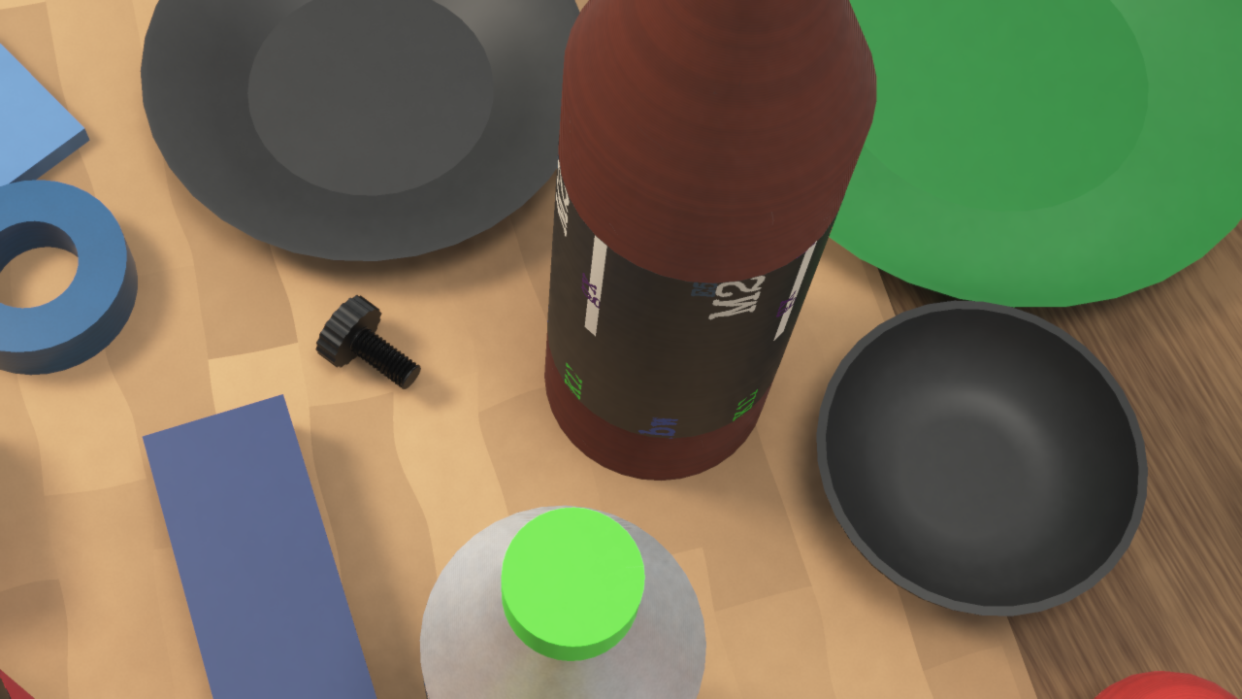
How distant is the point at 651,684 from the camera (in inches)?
15.18

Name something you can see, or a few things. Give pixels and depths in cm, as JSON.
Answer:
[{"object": "bowl", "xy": [982, 458], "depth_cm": 56.9}, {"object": "bolt", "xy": [363, 342], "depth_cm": 55.8}]

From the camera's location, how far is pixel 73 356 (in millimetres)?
559

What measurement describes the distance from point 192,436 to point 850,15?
257 mm

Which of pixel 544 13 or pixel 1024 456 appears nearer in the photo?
pixel 1024 456

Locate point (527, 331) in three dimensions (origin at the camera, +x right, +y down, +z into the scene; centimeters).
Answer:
(-3.2, -0.6, 58.1)

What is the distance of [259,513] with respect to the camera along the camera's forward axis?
52.1cm

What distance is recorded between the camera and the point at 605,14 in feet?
1.27

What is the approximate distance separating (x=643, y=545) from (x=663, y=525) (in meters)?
0.15

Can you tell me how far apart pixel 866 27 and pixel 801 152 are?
0.873 ft

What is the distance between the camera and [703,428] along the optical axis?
20.58 inches

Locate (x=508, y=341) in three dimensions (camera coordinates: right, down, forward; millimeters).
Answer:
(-38, -3, 579)

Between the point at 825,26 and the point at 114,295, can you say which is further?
the point at 114,295

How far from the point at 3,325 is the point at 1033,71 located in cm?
37.7

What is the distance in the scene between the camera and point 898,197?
60.3 cm

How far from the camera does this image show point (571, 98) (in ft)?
1.31

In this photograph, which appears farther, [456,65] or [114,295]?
[456,65]

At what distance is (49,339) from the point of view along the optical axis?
1.798ft
